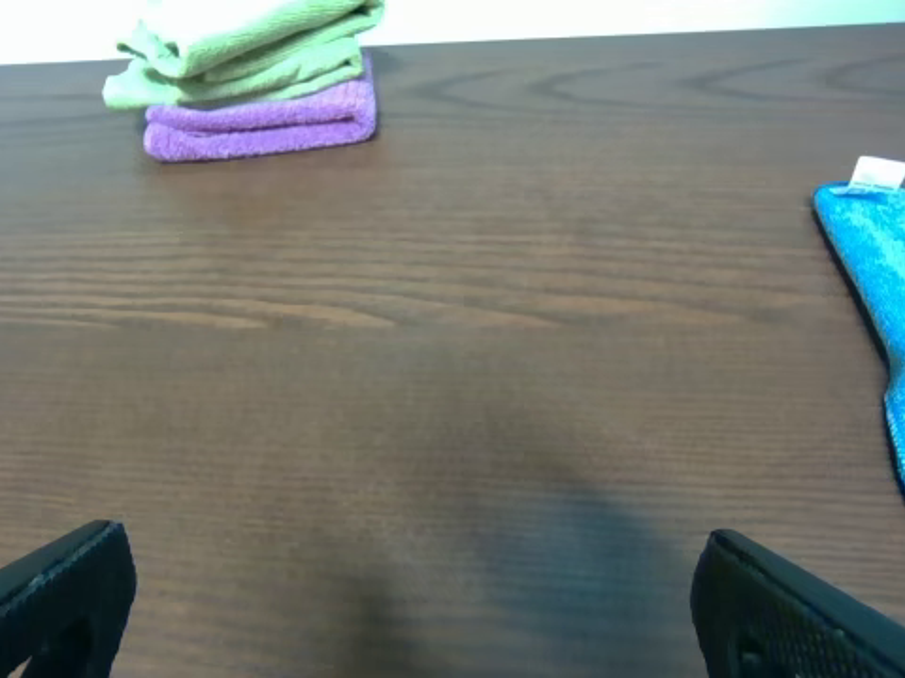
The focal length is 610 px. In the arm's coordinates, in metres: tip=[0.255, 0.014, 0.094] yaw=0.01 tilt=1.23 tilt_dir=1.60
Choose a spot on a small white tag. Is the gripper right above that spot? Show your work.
Small white tag: pixel (879, 176)
Spot straight below the gripper: below the picture
Offset right in the picture: about 0.254 m
Offset up in the picture: about 0.256 m
Picture right, in the arm's axes = (cos(yaw), sin(yaw)) = (cos(0.01), sin(0.01)) = (1.000, 0.010)
Picture up, in the arm's axes = (-sin(yaw), cos(yaw)) = (-0.010, 1.000)
Move = offset right * picture right + offset up * picture up = 0.254 * (1.000, 0.010) + 0.256 * (-0.010, 1.000) = (0.251, 0.259) m
Goal = tip + move = (0.255, 0.014) + (0.251, 0.259) = (0.506, 0.273) m
Length of the move = sqrt(0.251^2 + 0.259^2) = 0.361 m
Lined up (within 0.02 m)? 0.361 >= 0.02, so no
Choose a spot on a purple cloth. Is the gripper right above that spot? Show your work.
Purple cloth: pixel (330, 119)
Spot straight below the gripper: below the picture
Offset right in the picture: about -0.058 m
Offset up in the picture: about 0.345 m
Picture right, in the arm's axes = (cos(yaw), sin(yaw)) = (cos(0.01), sin(0.01)) = (1.000, 0.010)
Picture up, in the arm's axes = (-sin(yaw), cos(yaw)) = (-0.010, 1.000)
Move = offset right * picture right + offset up * picture up = -0.058 * (1.000, 0.010) + 0.345 * (-0.010, 1.000) = (-0.061, 0.344) m
Goal = tip + move = (0.255, 0.014) + (-0.061, 0.344) = (0.194, 0.358) m
Length of the move = sqrt((-0.061)^2 + 0.344^2) = 0.349 m
Lined up (within 0.02 m)? 0.349 >= 0.02, so no
